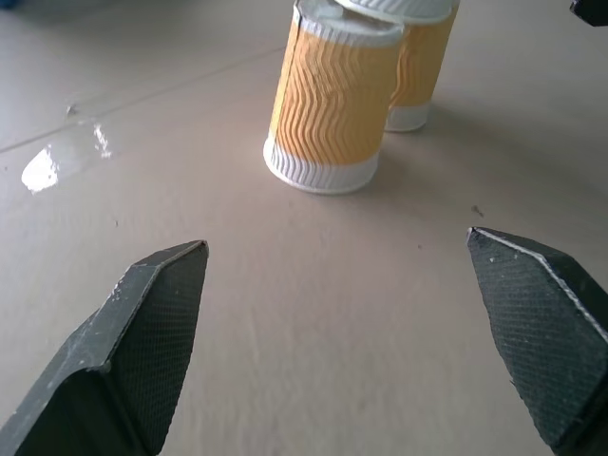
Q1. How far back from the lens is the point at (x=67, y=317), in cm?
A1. 14.3 cm

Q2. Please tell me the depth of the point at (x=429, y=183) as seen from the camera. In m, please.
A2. 0.235 m

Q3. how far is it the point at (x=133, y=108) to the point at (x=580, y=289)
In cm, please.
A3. 25.4 cm

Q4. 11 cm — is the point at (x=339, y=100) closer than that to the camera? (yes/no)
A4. no

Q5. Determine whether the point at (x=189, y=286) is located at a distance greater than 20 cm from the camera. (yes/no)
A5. no

